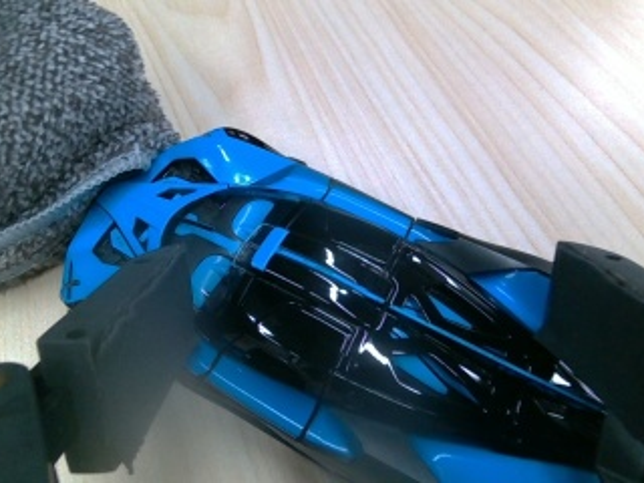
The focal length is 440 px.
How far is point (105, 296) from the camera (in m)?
0.07
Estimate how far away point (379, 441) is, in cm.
8.3
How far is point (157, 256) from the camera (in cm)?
7.9
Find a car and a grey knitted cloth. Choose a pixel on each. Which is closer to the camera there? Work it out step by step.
Car: pixel (367, 349), depth ≈ 8.6 cm
Grey knitted cloth: pixel (35, 119), depth ≈ 10.9 cm
Depths: 8.6 < 10.9
Closer: car
